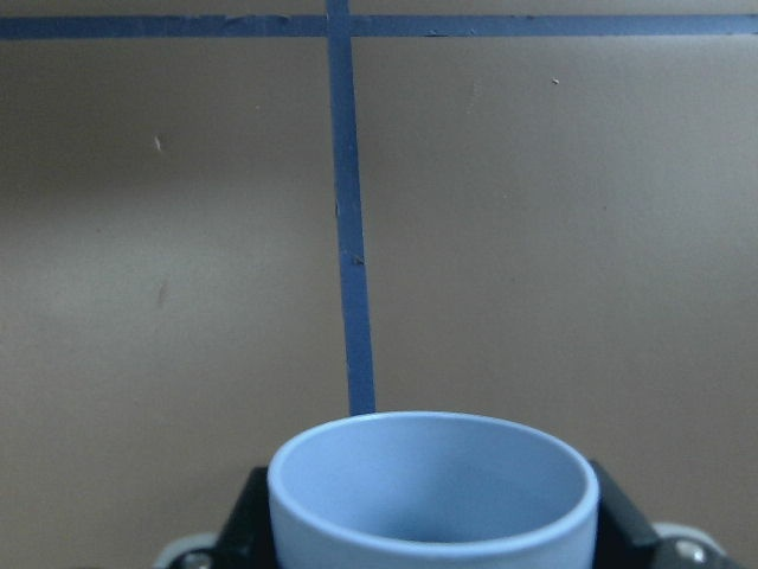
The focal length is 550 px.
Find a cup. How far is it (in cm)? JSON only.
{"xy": [406, 488], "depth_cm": 16.5}
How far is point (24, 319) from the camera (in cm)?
20.6
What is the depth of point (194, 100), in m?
0.224
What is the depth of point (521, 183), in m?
0.230
